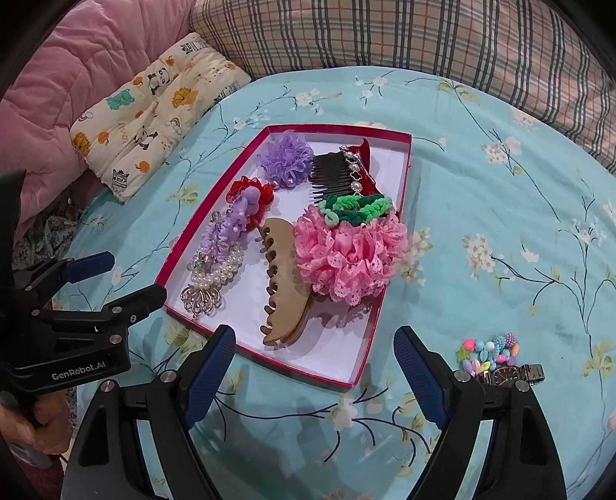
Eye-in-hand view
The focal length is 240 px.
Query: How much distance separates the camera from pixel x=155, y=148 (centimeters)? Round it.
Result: 38
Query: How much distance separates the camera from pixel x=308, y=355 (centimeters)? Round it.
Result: 18
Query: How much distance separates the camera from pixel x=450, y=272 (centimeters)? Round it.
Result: 19
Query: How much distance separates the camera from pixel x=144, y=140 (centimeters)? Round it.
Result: 36
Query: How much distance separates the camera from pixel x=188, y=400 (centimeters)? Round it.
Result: 6
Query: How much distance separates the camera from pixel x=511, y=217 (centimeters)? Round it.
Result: 20
